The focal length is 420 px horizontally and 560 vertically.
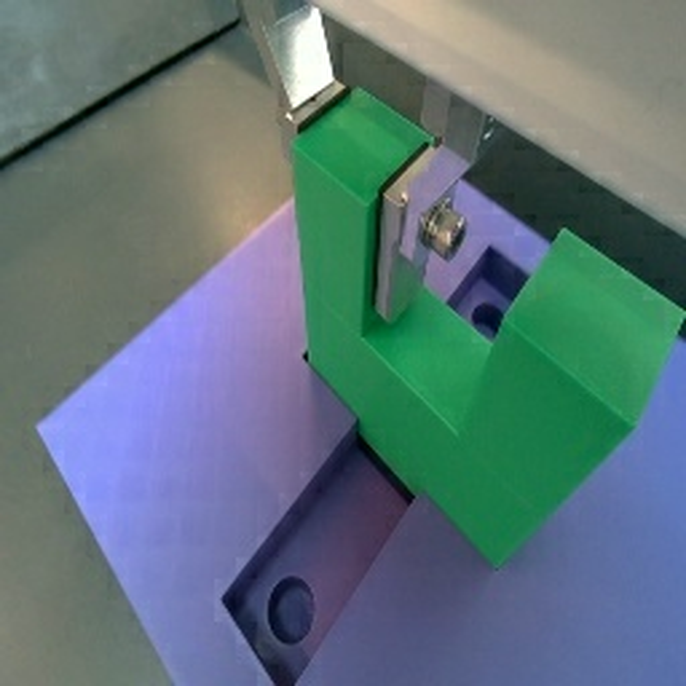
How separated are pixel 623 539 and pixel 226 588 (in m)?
0.152

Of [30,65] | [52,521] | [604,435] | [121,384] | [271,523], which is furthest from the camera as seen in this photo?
[30,65]

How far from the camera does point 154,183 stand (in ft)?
1.057

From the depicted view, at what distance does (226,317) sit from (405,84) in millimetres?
230

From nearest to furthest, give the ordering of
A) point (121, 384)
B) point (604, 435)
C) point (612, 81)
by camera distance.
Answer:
point (612, 81), point (604, 435), point (121, 384)

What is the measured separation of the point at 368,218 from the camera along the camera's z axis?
11.5cm

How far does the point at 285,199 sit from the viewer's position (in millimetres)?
316

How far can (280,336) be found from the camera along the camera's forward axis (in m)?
0.200

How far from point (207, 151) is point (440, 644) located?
0.310m

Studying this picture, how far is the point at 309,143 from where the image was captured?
122 mm

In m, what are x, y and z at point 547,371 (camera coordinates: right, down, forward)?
(0.047, 0.005, 0.092)

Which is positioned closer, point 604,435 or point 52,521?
point 604,435

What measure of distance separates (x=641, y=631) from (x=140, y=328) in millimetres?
274

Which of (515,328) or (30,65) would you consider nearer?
(515,328)

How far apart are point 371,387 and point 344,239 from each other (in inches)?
2.02

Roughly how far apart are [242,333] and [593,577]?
0.163m

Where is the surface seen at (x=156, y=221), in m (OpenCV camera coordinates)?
(-0.131, -0.067, 0.305)

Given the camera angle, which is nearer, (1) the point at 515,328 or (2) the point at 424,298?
(1) the point at 515,328

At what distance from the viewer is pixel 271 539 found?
0.165 metres

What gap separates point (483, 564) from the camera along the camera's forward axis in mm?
157

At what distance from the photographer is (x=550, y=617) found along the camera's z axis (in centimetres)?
14.9

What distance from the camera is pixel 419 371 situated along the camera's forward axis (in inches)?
5.62

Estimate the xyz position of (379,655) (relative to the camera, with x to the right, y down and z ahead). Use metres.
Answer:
(0.015, 0.081, 0.143)
